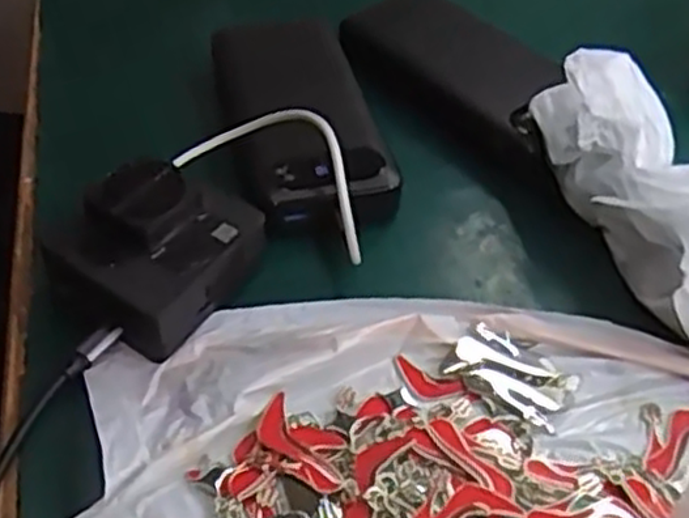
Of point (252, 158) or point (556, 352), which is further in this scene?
point (252, 158)

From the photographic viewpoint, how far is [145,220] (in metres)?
0.366

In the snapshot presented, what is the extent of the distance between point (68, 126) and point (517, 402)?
23.78 inches

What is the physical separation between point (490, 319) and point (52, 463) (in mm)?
213

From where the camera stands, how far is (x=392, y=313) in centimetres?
38.1

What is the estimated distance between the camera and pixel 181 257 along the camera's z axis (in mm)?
369

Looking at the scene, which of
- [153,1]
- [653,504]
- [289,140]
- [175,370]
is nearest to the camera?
[653,504]

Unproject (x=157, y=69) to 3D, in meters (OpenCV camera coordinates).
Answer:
(-0.184, -0.186, 0.827)

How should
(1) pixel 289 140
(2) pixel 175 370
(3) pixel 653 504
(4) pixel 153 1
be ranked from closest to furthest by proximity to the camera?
(3) pixel 653 504 → (2) pixel 175 370 → (1) pixel 289 140 → (4) pixel 153 1

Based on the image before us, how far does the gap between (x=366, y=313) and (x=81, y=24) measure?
508mm

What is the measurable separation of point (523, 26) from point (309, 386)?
1.257ft

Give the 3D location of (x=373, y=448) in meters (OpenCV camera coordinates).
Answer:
(0.010, 0.073, 0.340)

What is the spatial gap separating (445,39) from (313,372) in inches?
11.53

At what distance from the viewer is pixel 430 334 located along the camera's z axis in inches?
14.92

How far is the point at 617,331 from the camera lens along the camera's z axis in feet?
1.277

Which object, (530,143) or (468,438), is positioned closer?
(468,438)

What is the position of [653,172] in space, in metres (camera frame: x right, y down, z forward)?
(0.126, -0.036, 0.373)

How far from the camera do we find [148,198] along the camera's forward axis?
37.1 cm

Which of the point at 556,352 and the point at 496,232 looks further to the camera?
the point at 496,232

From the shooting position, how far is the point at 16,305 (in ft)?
1.267

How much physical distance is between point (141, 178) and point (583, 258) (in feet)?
0.696

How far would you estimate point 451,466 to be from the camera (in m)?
0.338

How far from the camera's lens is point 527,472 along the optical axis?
339 mm
